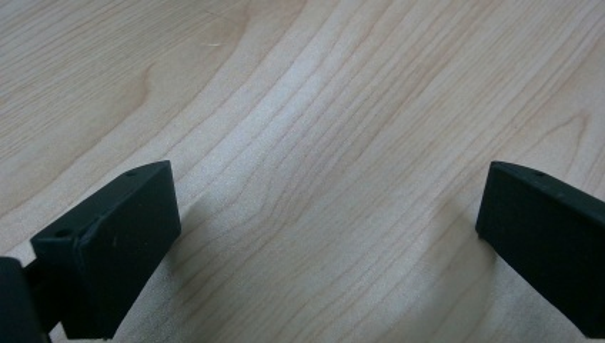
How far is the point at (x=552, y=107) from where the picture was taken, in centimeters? 12.0
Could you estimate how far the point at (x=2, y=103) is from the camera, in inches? 4.7
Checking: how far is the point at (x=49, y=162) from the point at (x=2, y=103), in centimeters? 3.6
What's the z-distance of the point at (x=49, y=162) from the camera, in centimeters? 10.9
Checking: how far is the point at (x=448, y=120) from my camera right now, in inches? 4.6
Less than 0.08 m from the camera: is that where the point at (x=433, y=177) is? no
